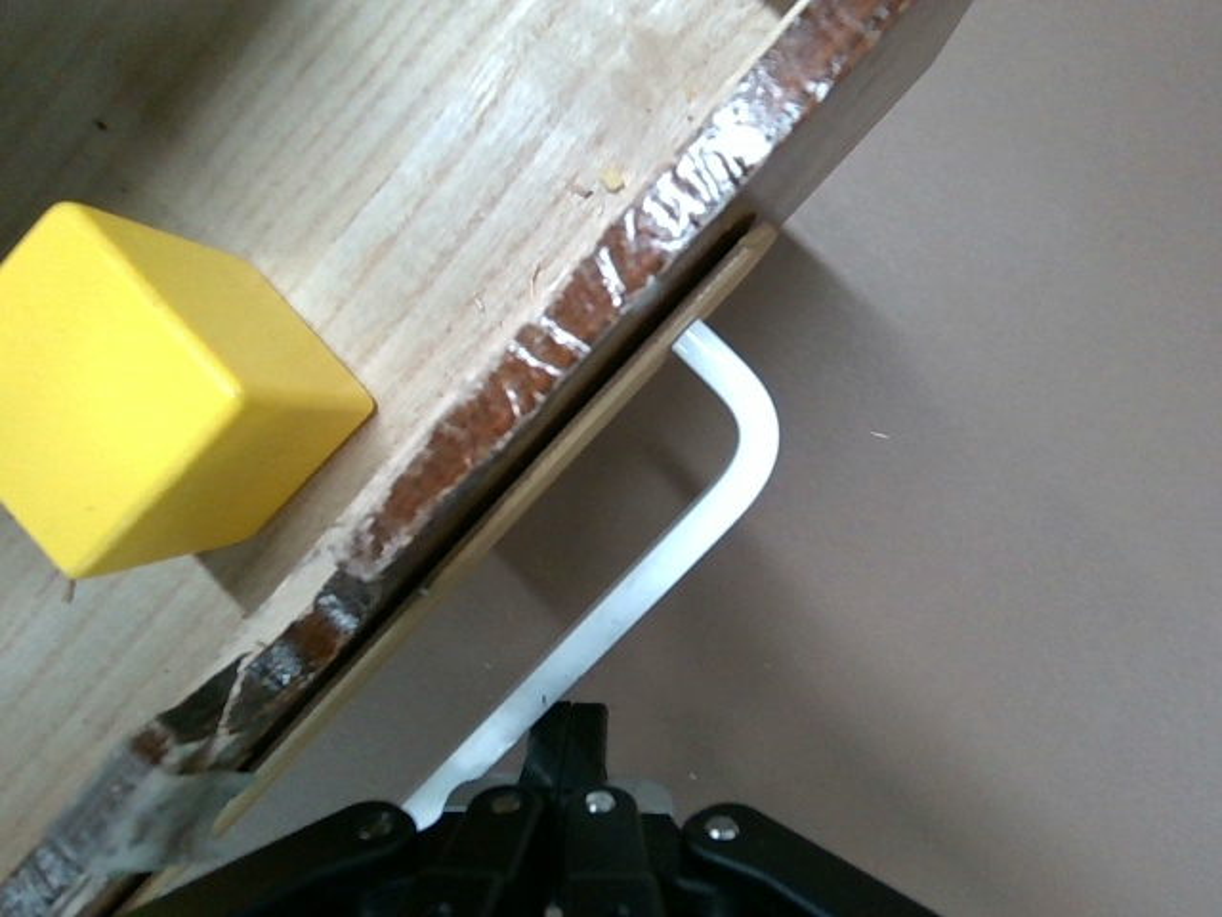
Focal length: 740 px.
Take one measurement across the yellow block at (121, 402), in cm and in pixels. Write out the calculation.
Real size: about 7.4 cm
Edges: (11, 513), (254, 270)
Size in the image = sqrt((254 - 11)^2 + (513 - 270)^2) = 344 px
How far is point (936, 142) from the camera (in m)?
0.267
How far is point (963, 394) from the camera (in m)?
0.270
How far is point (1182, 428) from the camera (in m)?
0.259
